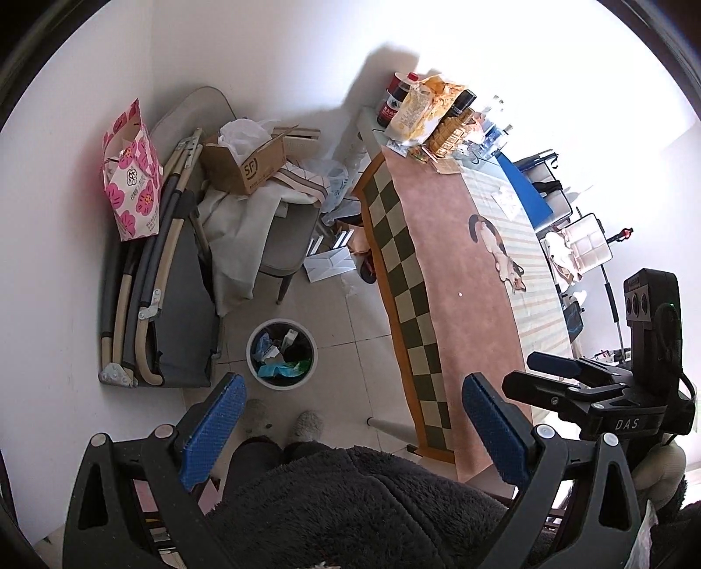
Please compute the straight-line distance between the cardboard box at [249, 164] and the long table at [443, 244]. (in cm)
55.0
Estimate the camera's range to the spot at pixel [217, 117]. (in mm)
604
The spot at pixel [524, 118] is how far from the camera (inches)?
28.7
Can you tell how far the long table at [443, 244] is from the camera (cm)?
67.0
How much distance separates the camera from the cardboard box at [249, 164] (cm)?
61.1
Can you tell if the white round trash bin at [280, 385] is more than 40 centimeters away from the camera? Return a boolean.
true
